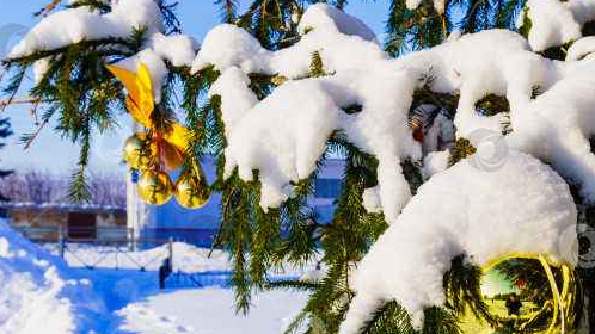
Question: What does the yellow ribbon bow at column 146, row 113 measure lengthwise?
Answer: 20.3 cm

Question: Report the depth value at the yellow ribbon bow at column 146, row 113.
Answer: 114.9 cm

